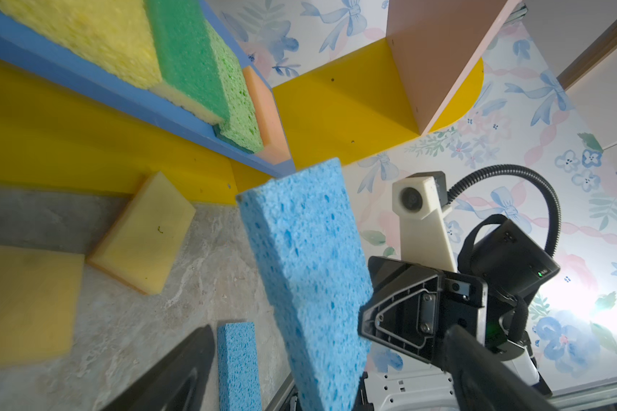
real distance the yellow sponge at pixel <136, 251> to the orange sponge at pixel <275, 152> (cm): 18
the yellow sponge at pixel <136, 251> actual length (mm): 113
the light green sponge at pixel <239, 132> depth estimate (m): 0.24
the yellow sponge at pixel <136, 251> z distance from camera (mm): 247
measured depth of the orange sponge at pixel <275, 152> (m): 0.32
